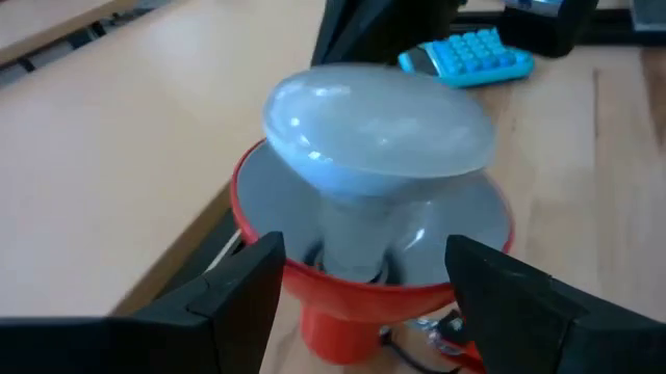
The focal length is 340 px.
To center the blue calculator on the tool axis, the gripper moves 15cm to the right and 7cm up.
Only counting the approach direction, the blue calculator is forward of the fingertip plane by 35cm.
